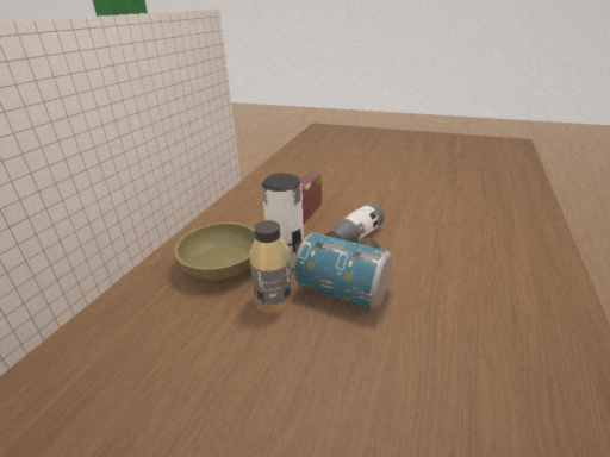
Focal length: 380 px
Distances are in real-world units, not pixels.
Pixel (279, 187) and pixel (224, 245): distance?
About 16.9cm

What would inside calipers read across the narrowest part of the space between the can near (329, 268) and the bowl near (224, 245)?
About 6.9cm

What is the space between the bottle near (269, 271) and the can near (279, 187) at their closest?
About 3.8cm

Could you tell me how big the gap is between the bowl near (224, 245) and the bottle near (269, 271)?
About 3.1cm

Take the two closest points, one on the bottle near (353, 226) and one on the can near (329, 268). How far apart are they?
About 2.9cm

